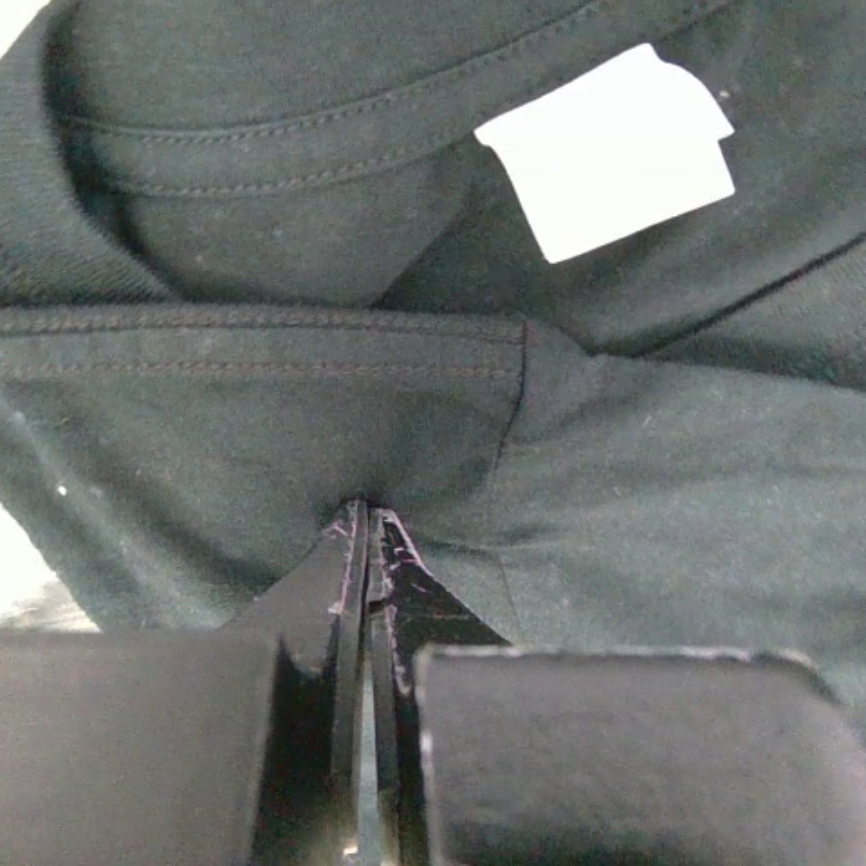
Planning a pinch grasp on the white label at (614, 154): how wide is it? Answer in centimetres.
About 3.6 centimetres
